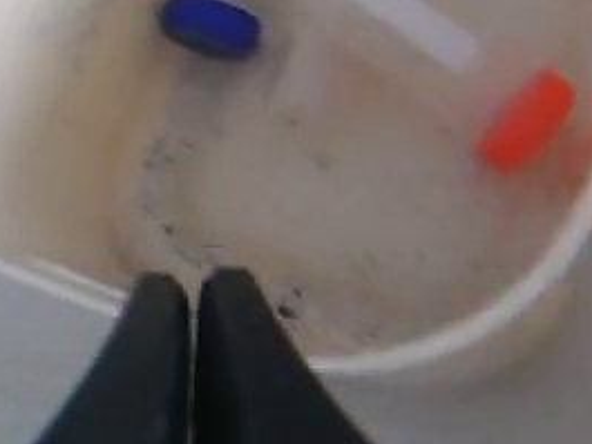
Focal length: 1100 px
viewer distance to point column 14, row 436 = 37 cm
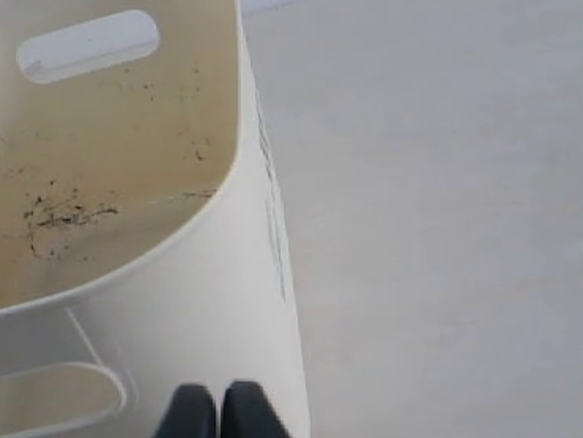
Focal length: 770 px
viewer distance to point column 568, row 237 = 37 cm
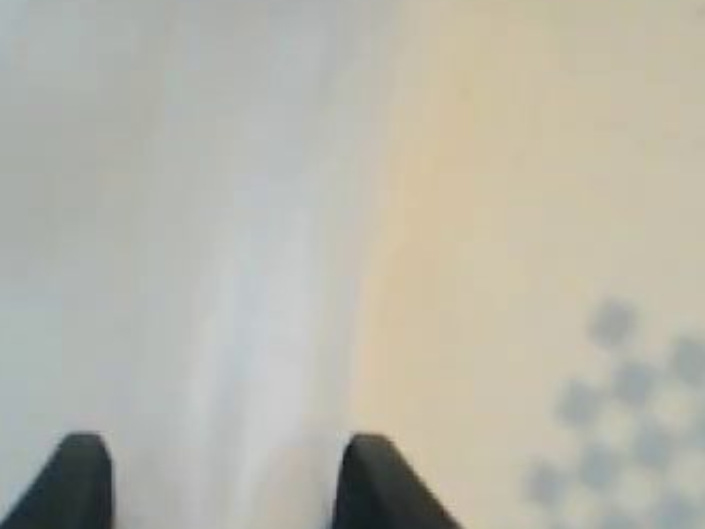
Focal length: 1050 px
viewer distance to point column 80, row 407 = 17 cm
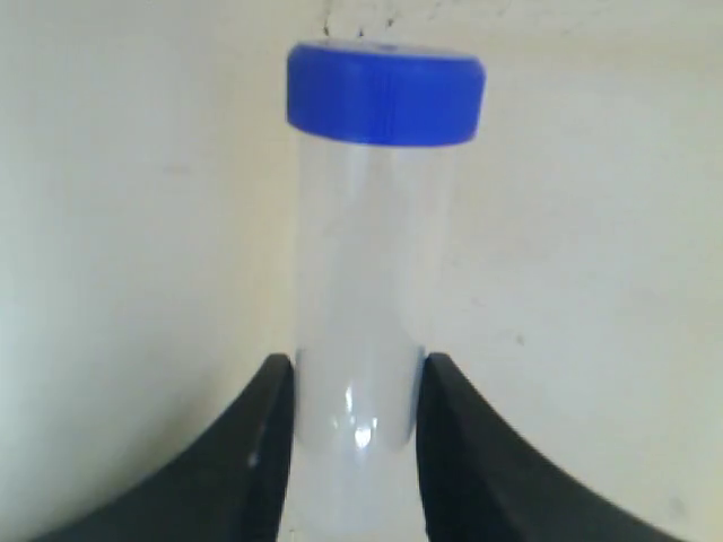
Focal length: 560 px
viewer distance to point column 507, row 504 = 7 cm
